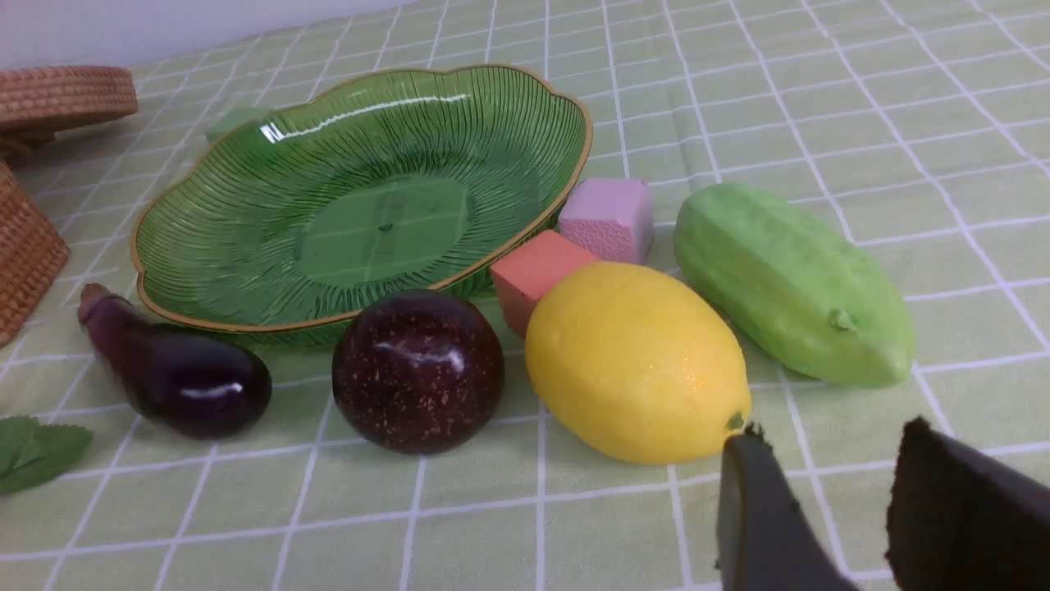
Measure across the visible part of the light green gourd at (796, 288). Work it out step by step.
Real size ≈ 5.3 cm
Edges: (758, 344), (835, 232)
Size in pixels = √((835 − 758)² + (344 − 232)²) = 136 px
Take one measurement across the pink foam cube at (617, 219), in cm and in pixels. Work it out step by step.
Real size ≈ 4.8 cm
Edges: (559, 218), (652, 221)
Size in pixels = √((652 − 559)² + (221 − 218)²) = 93 px
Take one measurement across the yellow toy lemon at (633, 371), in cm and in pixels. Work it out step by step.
Real size ≈ 6.8 cm
Edges: (578, 436), (699, 296)
Size in pixels = √((699 − 578)² + (436 − 296)²) = 185 px
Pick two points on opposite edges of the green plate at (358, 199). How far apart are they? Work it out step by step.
Real size ≈ 24.4 cm
Edges: (137, 280), (591, 127)
Size in pixels = √((591 − 137)² + (280 − 127)²) = 479 px
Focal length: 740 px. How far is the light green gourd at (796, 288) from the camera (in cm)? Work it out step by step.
Distance from the camera = focal length × real size / size in pixels = 740 × 5.3 / 136 = 28.8 cm
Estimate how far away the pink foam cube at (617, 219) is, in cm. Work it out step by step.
Distance from the camera = focal length × real size / size in pixels = 740 × 4.8 / 93 = 38.2 cm
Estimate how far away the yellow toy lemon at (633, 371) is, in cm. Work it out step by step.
Distance from the camera = focal length × real size / size in pixels = 740 × 6.8 / 185 = 27.2 cm
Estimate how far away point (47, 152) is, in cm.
63.8
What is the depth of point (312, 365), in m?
0.362
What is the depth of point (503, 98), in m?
0.472
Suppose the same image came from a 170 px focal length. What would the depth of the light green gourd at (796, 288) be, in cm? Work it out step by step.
Distance from the camera = focal length × real size / size in pixels = 170 × 5.3 / 136 = 6.6 cm
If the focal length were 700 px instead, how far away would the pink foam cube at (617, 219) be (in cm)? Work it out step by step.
Distance from the camera = focal length × real size / size in pixels = 700 × 4.8 / 93 = 36.1 cm
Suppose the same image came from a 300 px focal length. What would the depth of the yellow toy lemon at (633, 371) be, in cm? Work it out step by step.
Distance from the camera = focal length × real size / size in pixels = 300 × 6.8 / 185 = 11.0 cm
